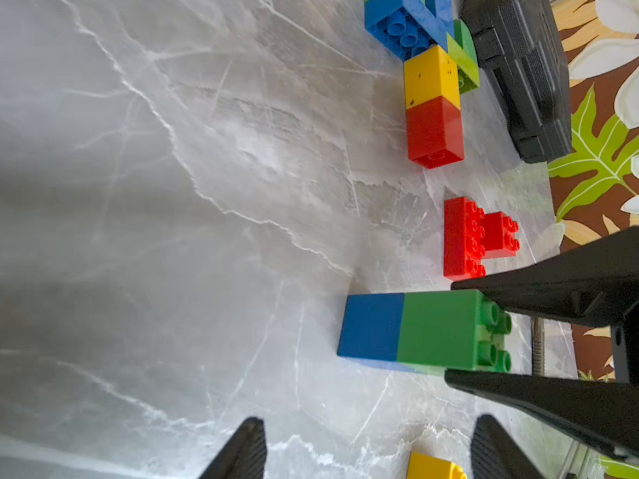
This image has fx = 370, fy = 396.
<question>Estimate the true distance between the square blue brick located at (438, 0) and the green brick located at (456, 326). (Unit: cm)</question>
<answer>24.5</answer>
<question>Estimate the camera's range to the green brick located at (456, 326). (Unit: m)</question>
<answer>0.158</answer>
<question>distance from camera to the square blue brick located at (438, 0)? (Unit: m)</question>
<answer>0.287</answer>
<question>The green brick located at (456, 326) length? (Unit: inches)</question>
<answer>2.0</answer>
